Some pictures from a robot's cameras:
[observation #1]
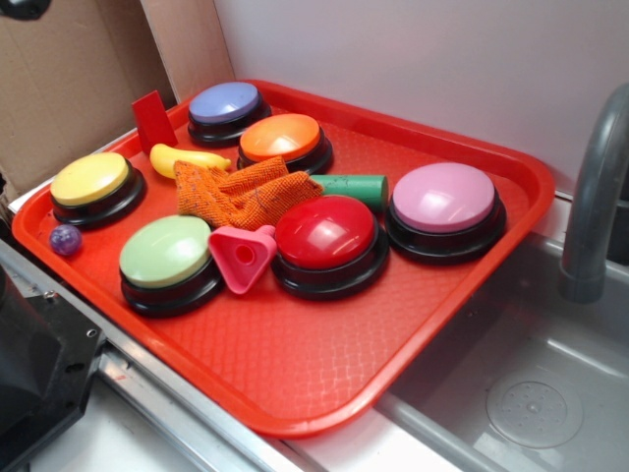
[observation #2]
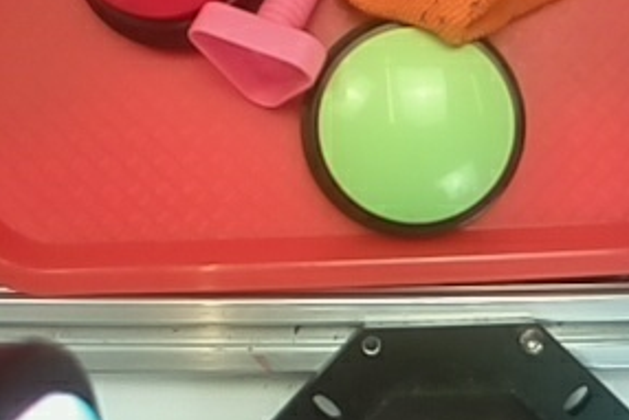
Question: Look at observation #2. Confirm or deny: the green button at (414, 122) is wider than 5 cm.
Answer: Yep.

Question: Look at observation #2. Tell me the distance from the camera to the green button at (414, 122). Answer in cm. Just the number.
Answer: 25.6

